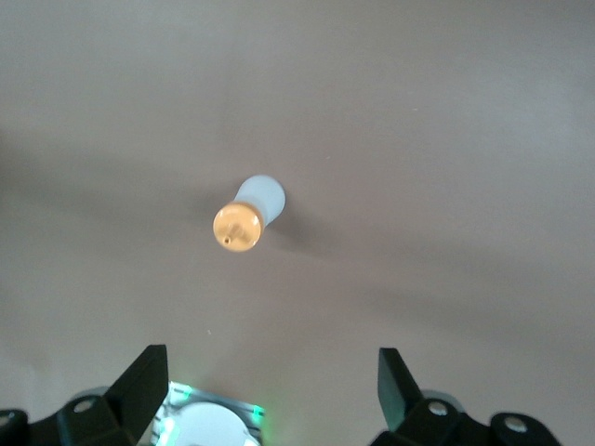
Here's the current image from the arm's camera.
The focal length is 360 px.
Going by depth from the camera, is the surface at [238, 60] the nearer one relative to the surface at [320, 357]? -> Yes.
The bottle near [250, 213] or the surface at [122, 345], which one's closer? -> The bottle near [250, 213].
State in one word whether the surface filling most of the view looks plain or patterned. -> Plain
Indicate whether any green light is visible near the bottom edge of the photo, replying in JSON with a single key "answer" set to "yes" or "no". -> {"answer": "yes"}
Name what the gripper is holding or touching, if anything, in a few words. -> Nothing
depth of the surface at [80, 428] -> ~9.6 cm.
